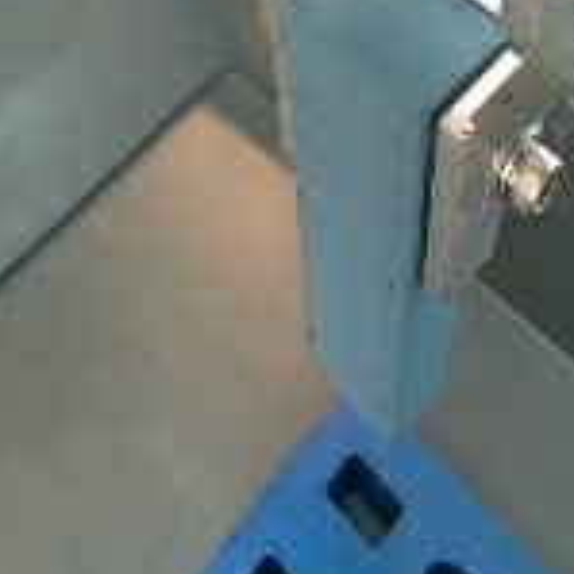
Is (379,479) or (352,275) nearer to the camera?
(352,275)

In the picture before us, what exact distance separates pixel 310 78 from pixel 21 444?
1.290 ft

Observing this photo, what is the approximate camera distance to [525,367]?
0.441 metres

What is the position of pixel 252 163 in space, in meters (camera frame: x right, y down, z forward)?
(-0.030, -0.083, 0.550)

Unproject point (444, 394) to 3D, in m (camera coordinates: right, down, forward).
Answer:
(0.118, 0.060, 0.437)

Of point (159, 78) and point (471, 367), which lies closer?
point (471, 367)

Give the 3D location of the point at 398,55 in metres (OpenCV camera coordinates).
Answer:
(0.021, -0.032, 0.112)

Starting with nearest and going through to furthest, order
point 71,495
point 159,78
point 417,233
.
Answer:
point 417,233, point 71,495, point 159,78

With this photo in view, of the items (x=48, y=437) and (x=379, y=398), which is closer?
(x=379, y=398)

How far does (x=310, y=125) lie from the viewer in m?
0.136

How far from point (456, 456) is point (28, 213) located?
375 millimetres

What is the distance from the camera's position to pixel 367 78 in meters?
0.113

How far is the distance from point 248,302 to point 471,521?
0.723ft

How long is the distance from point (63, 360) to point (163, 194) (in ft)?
0.449

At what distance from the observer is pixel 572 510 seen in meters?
0.392

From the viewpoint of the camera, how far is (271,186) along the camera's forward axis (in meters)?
0.536

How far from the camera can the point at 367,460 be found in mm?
370

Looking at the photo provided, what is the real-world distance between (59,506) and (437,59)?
0.393 metres

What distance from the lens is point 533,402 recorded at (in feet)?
1.406

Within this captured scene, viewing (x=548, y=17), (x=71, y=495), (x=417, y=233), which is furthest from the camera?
(x=71, y=495)

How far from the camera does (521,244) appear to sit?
1.408 feet

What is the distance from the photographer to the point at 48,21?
0.521m

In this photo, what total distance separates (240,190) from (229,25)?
126 millimetres
